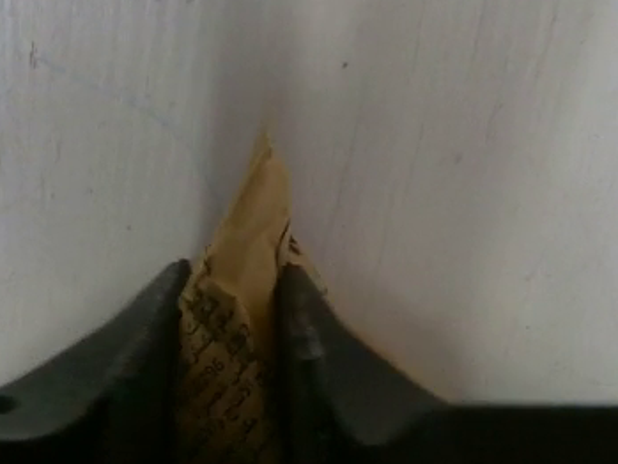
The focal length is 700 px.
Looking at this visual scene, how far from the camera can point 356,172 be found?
16.7cm

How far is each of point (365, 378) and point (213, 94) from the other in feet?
0.28

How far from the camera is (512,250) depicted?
0.18m

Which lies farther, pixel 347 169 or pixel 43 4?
pixel 347 169

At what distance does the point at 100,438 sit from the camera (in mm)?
70

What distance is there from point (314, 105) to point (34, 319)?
0.09 meters

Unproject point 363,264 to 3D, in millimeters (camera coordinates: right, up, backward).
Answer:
(14, -8, -179)

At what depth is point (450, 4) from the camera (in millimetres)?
152

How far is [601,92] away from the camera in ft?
0.55

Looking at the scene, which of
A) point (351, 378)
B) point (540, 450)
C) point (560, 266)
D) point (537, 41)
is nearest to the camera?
point (540, 450)

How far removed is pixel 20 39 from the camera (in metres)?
0.14

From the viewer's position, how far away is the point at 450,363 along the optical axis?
19.9cm

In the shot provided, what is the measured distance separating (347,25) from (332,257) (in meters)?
0.06

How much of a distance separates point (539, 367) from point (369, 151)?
0.09 metres

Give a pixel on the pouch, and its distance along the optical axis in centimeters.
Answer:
(243, 229), 14.3 centimeters

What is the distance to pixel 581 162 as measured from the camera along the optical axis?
17.6 centimetres

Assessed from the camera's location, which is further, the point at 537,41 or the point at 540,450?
the point at 537,41

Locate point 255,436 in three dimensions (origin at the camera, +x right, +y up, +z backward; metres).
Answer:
(-0.010, -0.038, -0.130)
